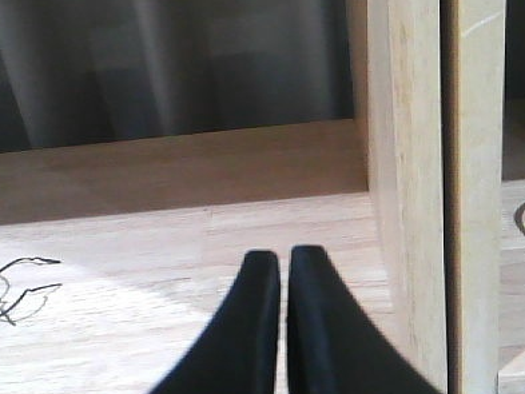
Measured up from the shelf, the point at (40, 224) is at 0.0 cm.
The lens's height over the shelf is 23.3 cm.
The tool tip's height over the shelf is 15.8 cm.
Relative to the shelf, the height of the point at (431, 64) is 15.5 cm.
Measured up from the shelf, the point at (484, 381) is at 0.0 cm.
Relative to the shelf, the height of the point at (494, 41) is 16.3 cm.
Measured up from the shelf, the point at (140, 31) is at 9.0 cm.
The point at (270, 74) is 3.1 cm above the shelf.
